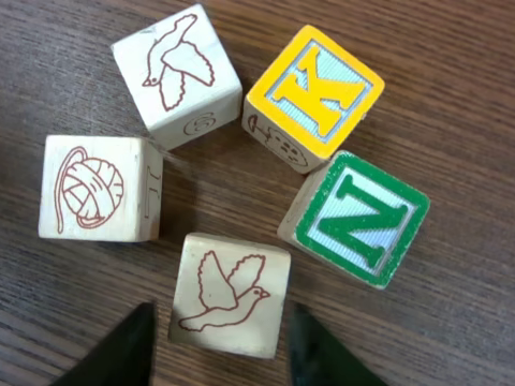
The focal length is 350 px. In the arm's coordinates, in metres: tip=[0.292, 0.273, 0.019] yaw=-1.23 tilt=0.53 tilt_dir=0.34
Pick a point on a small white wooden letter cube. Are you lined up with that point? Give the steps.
Small white wooden letter cube: at (231, 288)
Where the gripper would land: (221, 320)
Gap right in the picture ≈ 0.002 m
Gap up in the picture ≈ 0.009 m
Picture right, in the arm's axes = (cos(yaw), sin(yaw)) = (cos(-1.23), sin(-1.23)) = (0.334, -0.942)
Picture up, in the arm's axes = (-sin(yaw), cos(yaw)) = (0.942, 0.334)
Move = gap right × picture right + gap up × picture up = 0.002 × (0.334, -0.942) + 0.009 × (0.942, 0.334) = (0.009, 0.001) m
Target = tip + move = (0.292, 0.273) + (0.009, 0.001) = (0.301, 0.274) m
Length of the move = √(0.009² + 0.001²) = 0.009 m
Lined up (within 0.02 m)? 0.009 < 0.02, so yes
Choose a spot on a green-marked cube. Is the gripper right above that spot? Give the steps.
Green-marked cube: at (355, 216)
Where the gripper would land: (221, 320)
Gap right in the picture ≈ 0.037 m
Gap up in the picture ≈ 0.028 m
Picture right, in the arm's axes = (cos(yaw), sin(yaw)) = (cos(-1.23), sin(-1.23)) = (0.334, -0.942)
Picture up, in the arm's axes = (-sin(yaw), cos(yaw)) = (0.942, 0.334)
Move = gap right × picture right + gap up × picture up = 0.037 × (0.334, -0.942) + 0.028 × (0.942, 0.334) = (0.039, -0.026) m
Target = tip + move = (0.292, 0.273) + (0.039, -0.026) = (0.331, 0.247) m
Length of the move = √(0.039² + (-0.026)²) = 0.047 m
Lined up (within 0.02 m)? 0.047 ≥ 0.02, so no
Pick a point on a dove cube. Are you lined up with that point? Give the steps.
Dove cube: at (172, 58)
Where the gripper would land: (221, 320)
Gap right in the picture ≈ -0.015 m
Gap up in the picture ≈ 0.074 m
Picture right, in the arm's axes = (cos(yaw), sin(yaw)) = (cos(-1.23), sin(-1.23)) = (0.334, -0.942)
Picture up, in the arm's axes = (-sin(yaw), cos(yaw)) = (0.942, 0.334)
Move = gap right × picture right + gap up × picture up = -0.015 × (0.334, -0.942) + 0.074 × (0.942, 0.334) = (0.065, 0.039) m
Target = tip + move = (0.292, 0.273) + (0.065, 0.039) = (0.357, 0.312) m
Length of the move = √(0.065² + 0.039²) = 0.076 m
Lined up (within 0.02 m)? 0.076 ≥ 0.02, so no
